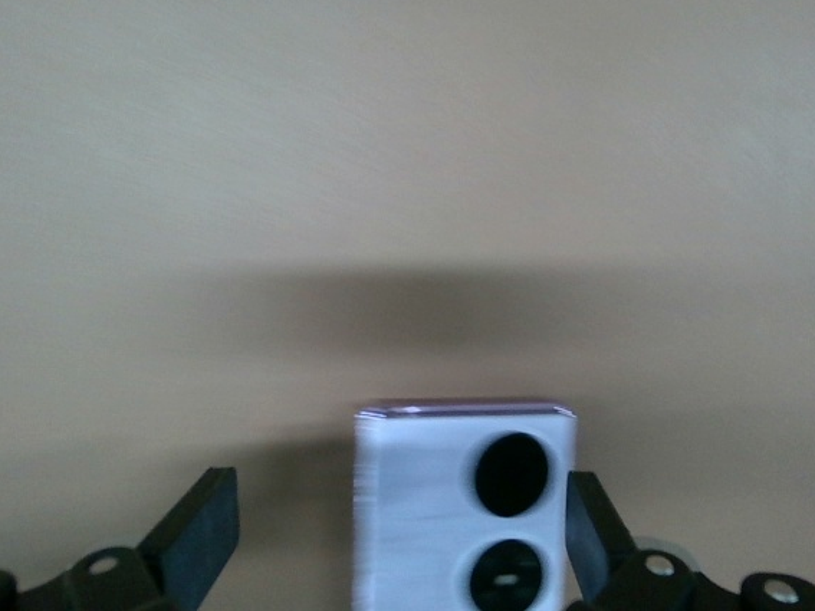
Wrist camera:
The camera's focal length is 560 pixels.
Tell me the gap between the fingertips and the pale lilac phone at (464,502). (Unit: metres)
Roughly 0.03 m
